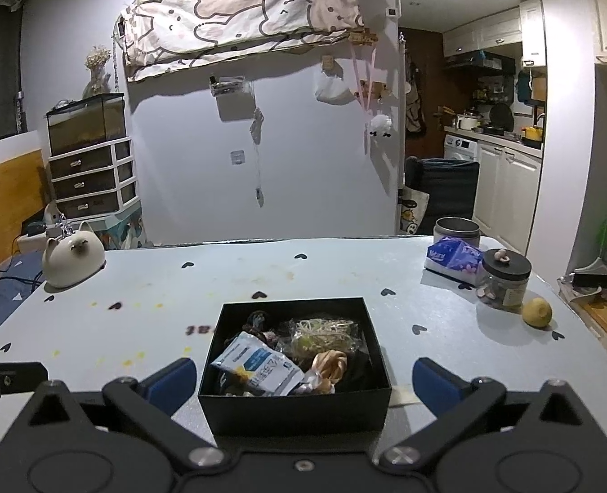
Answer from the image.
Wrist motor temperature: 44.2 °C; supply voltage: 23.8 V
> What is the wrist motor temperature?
It is 44.2 °C.
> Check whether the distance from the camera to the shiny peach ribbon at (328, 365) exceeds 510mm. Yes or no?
No.
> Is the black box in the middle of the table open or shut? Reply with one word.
Open
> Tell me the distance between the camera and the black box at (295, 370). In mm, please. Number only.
356
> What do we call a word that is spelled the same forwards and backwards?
It is called a palindrome.
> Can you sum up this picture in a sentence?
A robot gripper faces a white table holding a box of small packaged items, a cat-shaped ornament and some jars, with a kitchen visible in the background.
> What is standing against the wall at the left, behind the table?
It is a white-framed drawer unit with dark drawers.
